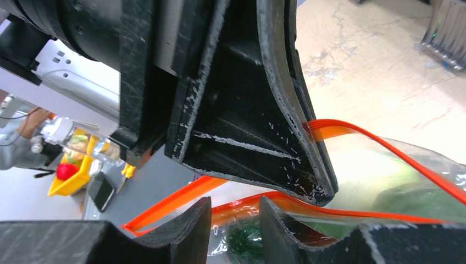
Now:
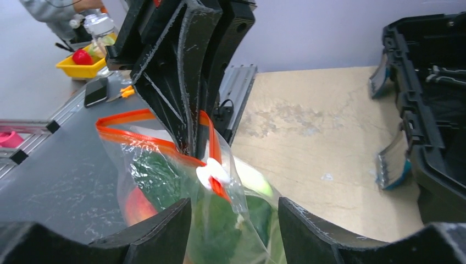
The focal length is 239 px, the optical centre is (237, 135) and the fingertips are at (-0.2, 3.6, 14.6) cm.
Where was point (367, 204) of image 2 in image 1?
[459, 96]
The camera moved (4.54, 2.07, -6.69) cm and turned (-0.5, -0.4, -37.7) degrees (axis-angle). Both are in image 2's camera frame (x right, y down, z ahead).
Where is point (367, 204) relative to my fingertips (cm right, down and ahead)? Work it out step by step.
Same point in image 1: (459, 96)
Lens distortion: small
With the camera's turn undone = (459, 96) rotated by (0.5, 0.4, 37.7) degrees = (440, 239)
Parallax in x = 440 - 367 = 73 px
Pixels from centre = 440 - 237 = 203 px
Depth = (focal length · move right - pixels from centre · move ahead) / parallax = (239 · 4.54 - 203 · (-6.69)) / 73 = (1085.06 - (-1358.07)) / 73 = 2443.13 / 73 = 33.5 cm
Right of the camera ≈ 18.4 cm
Down from the camera ≈ 9.9 cm
Offset = (right, down, depth) - fingertips = (18.4, 9.9, 33.5) - (-0.2, 3.6, 14.6) = (18.6, 6.3, 18.9) cm
Between the fingers? no
